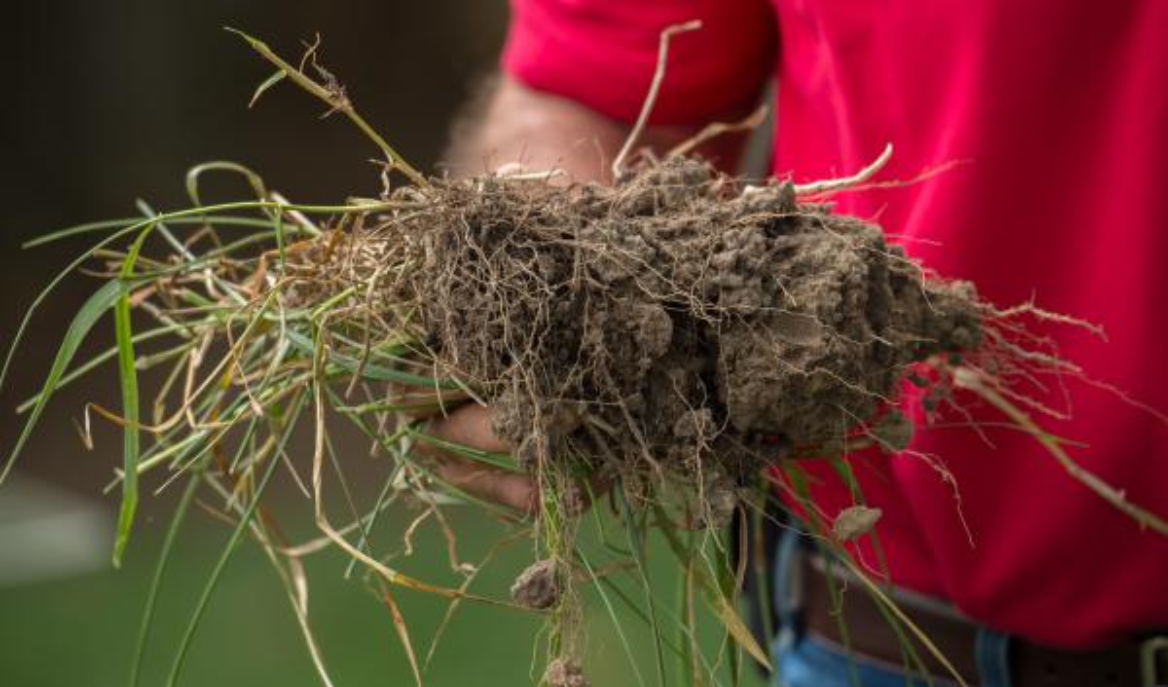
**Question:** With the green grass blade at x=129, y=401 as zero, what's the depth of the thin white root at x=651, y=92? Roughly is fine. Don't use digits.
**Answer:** thirteen centimetres

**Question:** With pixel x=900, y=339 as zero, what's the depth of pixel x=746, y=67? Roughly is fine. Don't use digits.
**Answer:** twenty-two centimetres

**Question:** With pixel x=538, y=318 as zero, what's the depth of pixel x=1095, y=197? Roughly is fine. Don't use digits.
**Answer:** eleven centimetres

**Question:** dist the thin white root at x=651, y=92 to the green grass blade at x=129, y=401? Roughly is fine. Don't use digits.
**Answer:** twenty-four centimetres

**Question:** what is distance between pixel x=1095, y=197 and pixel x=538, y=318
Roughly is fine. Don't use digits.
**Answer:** twenty-two centimetres

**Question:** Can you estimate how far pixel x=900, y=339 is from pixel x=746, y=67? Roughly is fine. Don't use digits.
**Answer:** twenty-five centimetres

